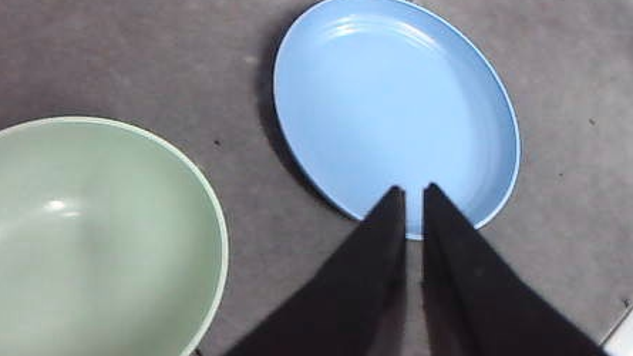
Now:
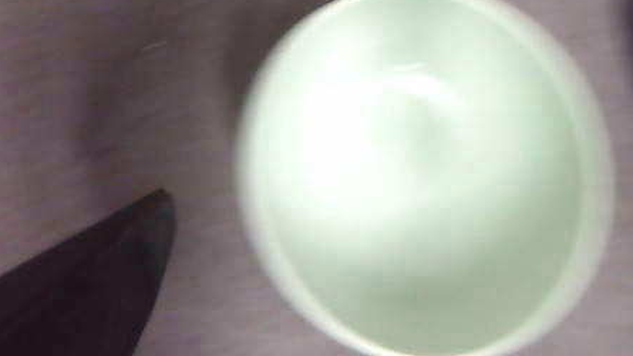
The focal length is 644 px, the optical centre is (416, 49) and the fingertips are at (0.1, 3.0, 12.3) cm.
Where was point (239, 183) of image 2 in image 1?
out of view
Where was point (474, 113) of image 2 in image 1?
[122, 220]
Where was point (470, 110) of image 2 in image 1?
[118, 218]
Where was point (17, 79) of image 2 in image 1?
out of view
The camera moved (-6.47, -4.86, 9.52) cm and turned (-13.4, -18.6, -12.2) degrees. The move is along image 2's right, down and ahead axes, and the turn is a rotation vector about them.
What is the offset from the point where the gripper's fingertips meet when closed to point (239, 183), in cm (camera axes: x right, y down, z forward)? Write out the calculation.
Same point in image 1: out of view, so can't triangulate
Depth: about 27.2 cm
Right of the camera = (x - centre x) * depth / focal length = (239 - 416) * 27.2 / 644 = -7.5 cm
Down from the camera = (y - centre y) * depth / focal length = (183 - 49) * 27.2 / 644 = 5.7 cm
From the fingertips = (right, down, depth) - fingertips = (-7.5, 5.7, 27.2) - (0.1, 3.0, 12.3) = (-7.6, 2.7, 14.9) cm
Between the fingers? no
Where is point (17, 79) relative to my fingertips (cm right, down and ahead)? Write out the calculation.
Same point in image 1: out of view, so can't triangulate
Depth: about 25.5 cm
Right of the camera: about -15.6 cm
Down from the camera: about 1.2 cm
From the fingertips = (right, down, depth) - fingertips = (-15.6, 1.2, 25.5) - (0.1, 3.0, 12.3) = (-15.7, -1.8, 13.2) cm
Between the fingers? no
